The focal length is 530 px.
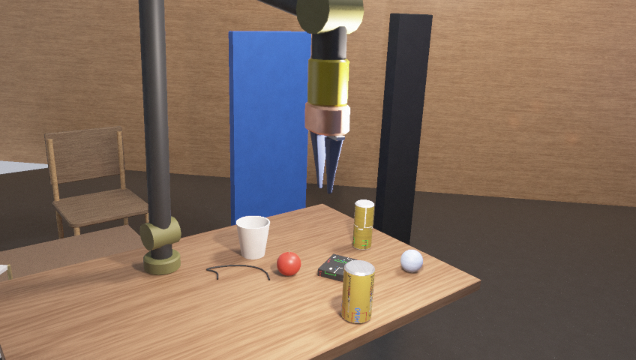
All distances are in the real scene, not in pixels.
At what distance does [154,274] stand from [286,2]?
0.784 meters

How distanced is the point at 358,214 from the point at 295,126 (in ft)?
4.743

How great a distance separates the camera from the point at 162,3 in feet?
3.677

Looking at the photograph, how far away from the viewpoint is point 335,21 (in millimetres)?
750

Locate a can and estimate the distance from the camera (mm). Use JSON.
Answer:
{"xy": [358, 292], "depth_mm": 1103}

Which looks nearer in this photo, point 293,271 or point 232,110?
point 293,271

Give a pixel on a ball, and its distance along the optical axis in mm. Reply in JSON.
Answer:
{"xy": [411, 261], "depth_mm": 1333}

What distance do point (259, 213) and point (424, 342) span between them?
1075 mm

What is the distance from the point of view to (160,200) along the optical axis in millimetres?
1252

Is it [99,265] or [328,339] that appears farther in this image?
[99,265]

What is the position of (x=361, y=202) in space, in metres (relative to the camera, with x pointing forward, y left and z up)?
(1.455, -0.121, -0.063)

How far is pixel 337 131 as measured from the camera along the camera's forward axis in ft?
2.617

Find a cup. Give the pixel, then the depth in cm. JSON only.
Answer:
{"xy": [253, 237], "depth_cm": 136.9}

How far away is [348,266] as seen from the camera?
1.118 metres

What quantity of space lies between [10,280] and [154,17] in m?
0.706

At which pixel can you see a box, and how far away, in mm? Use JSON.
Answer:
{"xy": [334, 267], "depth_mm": 1330}

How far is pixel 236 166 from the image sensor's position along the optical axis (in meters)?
2.656

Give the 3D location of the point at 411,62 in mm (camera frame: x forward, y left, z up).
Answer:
(2872, -508, 638)

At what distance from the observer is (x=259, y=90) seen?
2619 mm

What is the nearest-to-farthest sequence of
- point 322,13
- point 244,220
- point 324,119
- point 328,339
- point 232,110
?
1. point 322,13
2. point 324,119
3. point 328,339
4. point 244,220
5. point 232,110

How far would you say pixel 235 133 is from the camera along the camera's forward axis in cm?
260.3
